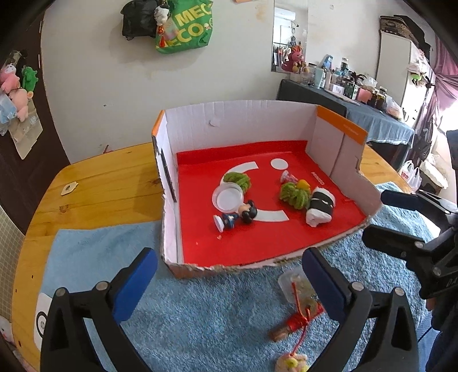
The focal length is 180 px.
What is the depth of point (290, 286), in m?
0.155
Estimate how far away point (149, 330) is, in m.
0.124
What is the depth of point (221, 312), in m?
0.144
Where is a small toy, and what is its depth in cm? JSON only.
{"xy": [320, 211], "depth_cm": 19.7}
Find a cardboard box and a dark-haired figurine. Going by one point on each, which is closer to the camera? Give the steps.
Cardboard box: pixel (329, 141), depth ≈ 27.0 cm
Dark-haired figurine: pixel (247, 212), depth ≈ 20.3 cm
Depths: 20.3 < 27.0
Answer: dark-haired figurine
